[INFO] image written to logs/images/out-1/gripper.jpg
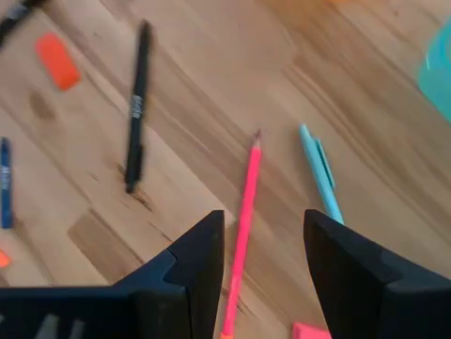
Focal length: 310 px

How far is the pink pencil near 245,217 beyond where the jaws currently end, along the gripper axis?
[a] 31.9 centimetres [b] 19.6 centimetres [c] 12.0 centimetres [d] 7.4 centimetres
[c] 12.0 centimetres
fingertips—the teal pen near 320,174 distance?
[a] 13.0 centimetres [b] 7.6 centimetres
[a] 13.0 centimetres
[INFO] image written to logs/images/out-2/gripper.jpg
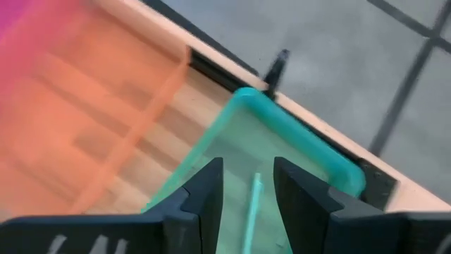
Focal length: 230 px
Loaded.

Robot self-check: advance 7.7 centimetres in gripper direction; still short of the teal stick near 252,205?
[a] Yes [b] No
[a] Yes
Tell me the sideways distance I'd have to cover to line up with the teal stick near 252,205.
Right 1.9 centimetres.
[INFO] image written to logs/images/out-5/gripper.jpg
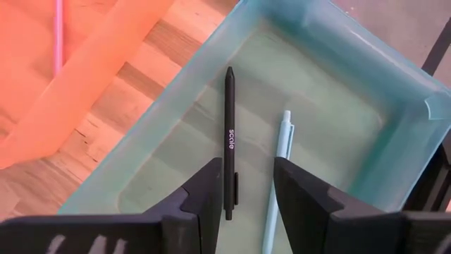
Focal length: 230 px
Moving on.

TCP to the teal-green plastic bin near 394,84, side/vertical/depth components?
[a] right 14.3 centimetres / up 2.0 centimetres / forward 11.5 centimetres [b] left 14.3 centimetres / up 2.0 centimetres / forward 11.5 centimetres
[a] right 14.3 centimetres / up 2.0 centimetres / forward 11.5 centimetres
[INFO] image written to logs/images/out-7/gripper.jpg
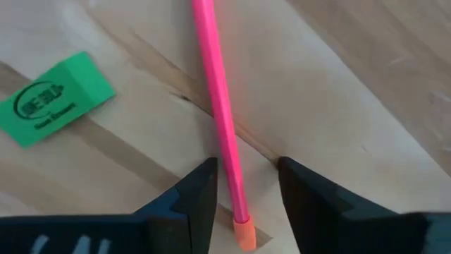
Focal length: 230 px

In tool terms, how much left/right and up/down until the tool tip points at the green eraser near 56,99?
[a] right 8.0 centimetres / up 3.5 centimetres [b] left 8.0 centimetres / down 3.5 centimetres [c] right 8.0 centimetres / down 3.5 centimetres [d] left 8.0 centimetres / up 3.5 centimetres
[d] left 8.0 centimetres / up 3.5 centimetres
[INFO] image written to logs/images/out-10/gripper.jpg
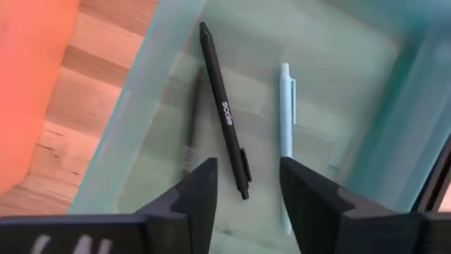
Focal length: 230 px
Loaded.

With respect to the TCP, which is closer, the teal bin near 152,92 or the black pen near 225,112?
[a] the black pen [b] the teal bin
[a] the black pen
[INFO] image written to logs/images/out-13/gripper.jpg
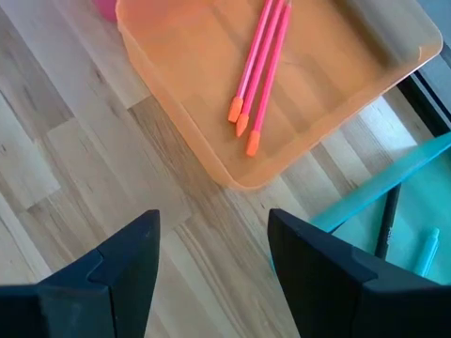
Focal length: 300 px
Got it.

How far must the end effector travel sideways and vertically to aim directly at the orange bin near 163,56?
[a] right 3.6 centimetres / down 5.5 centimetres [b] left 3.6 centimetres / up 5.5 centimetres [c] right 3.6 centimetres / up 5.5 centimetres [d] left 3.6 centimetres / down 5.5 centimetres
[b] left 3.6 centimetres / up 5.5 centimetres
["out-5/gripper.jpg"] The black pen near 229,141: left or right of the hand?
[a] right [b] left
[b] left
